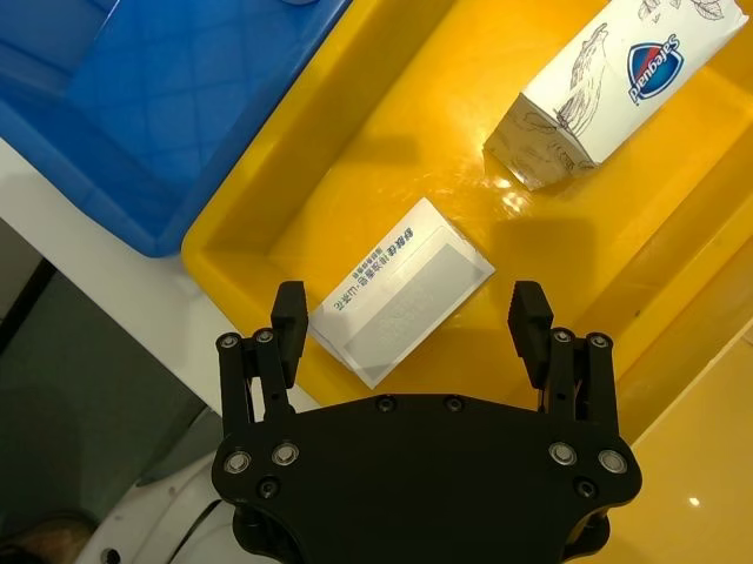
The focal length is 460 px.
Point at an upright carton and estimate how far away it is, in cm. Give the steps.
Pixel: (588, 88)
Opposite edges: (574, 38), (651, 116)
Apparent span = sqrt((651 - 574)^2 + (116 - 38)^2) = 110 px
Real span: about 3.4 cm
Distance from the camera = focal length * real span / apparent span = 460 * 3.4 / 110 = 14.2 cm
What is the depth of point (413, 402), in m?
0.124
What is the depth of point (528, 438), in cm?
11.5
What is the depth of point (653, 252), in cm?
21.8
